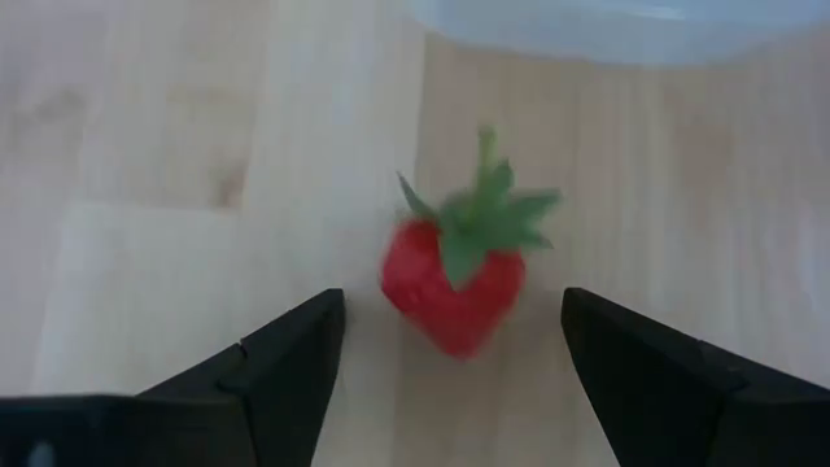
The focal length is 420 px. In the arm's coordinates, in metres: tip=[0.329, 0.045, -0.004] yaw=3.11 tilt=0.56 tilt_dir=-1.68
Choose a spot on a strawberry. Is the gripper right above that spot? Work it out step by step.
Strawberry: at (454, 263)
Going straight down, the gripper lands at: (457, 311)
Gap right in the picture ≈ -0.004 m
Gap up in the picture ≈ 0.009 m
Picture right, in the arm's axes = (cos(yaw), sin(yaw)) = (cos(3.11), sin(3.11)) = (-1.000, 0.032)
Picture up, in the arm's axes = (-sin(yaw), cos(yaw)) = (-0.032, -1.000)
Move = gap right * picture right + gap up * picture up = -0.004 * (-1.000, 0.032) + 0.009 * (-0.032, -1.000) = (0.004, -0.009) m
Goal = tip + move = (0.329, 0.045) + (0.004, -0.009) = (0.333, 0.036) m
Distance to move = sqrt(0.004^2 + (-0.009)^2) = 0.010 m
Lined up (within 0.02 m)? 0.010 < 0.02, so yes
